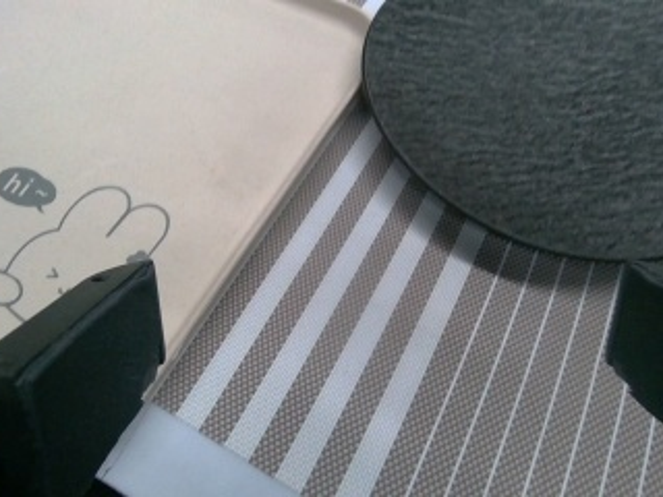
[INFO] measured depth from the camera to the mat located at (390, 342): 7.6 inches.
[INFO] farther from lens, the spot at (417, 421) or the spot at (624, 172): The spot at (624, 172).
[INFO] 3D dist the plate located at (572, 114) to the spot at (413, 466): 7.7 inches.
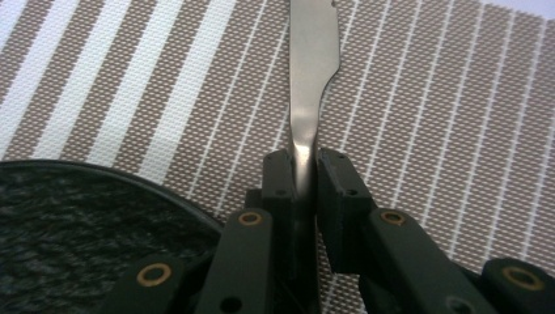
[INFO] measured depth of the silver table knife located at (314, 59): 3.9 inches.
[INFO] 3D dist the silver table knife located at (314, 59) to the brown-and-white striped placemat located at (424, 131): 2.2 inches.
